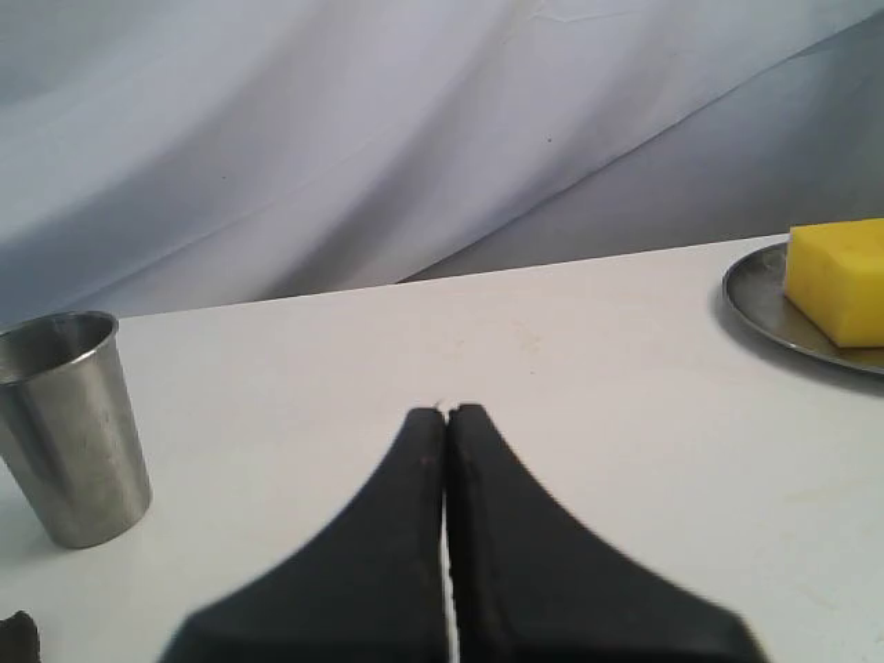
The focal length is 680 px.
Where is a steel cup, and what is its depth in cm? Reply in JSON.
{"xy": [76, 423], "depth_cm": 36.0}
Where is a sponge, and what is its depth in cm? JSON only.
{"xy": [843, 276], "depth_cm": 47.0}
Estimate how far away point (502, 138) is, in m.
0.806
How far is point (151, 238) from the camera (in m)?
0.773
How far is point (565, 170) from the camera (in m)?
0.835
